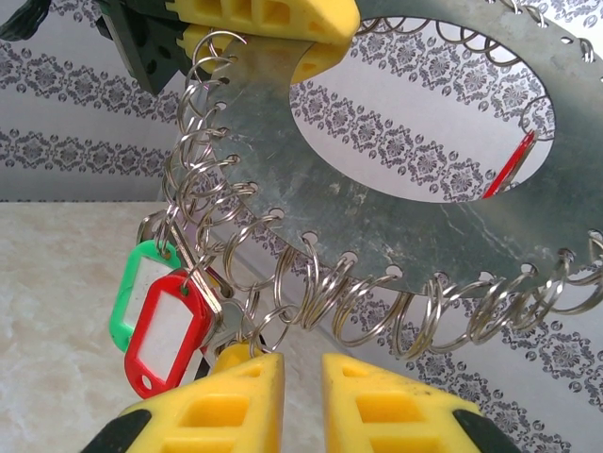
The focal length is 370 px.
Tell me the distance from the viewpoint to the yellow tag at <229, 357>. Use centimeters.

10.6 cm

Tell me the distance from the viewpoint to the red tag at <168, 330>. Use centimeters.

11.6 cm

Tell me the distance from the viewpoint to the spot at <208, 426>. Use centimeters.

7.3 cm

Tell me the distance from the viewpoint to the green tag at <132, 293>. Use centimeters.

12.3 cm

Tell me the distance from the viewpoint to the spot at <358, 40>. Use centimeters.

63.8 cm

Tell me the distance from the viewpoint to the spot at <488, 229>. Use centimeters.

9.6 cm

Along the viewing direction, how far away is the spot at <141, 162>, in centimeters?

82.9 cm

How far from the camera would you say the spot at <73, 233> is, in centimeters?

61.1 cm

